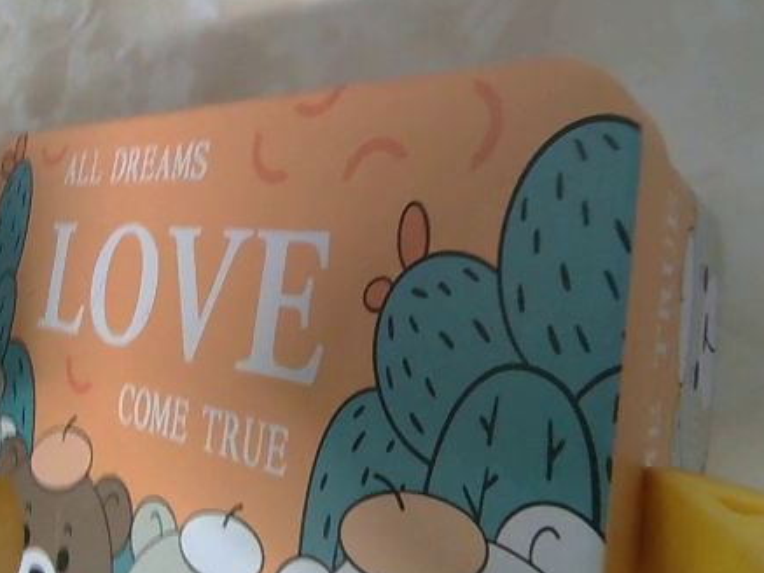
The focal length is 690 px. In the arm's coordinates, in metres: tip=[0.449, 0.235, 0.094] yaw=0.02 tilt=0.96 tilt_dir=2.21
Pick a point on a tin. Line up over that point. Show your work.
Tin: pixel (284, 278)
Where the gripper would land: (349, 506)
Error right in the picture ≈ -0.011 m
Error up in the picture ≈ 0.035 m
Picture right, in the arm's axes = (cos(yaw), sin(yaw)) = (cos(0.02), sin(0.02)) = (1.000, 0.020)
Picture up, in the arm's axes = (-sin(yaw), cos(yaw)) = (-0.020, 1.000)
Move = error right · picture right + error up · picture up = -0.011 · (1.000, 0.020) + 0.035 · (-0.020, 1.000) = (-0.012, 0.035) m
Target = tip + move = (0.449, 0.235) + (-0.012, 0.035) = (0.437, 0.270) m
Distance to move = √((-0.012)² + 0.035²) = 0.037 m
Lined up before moving (within 0.02 m)? 0.037 ≥ 0.02, so no
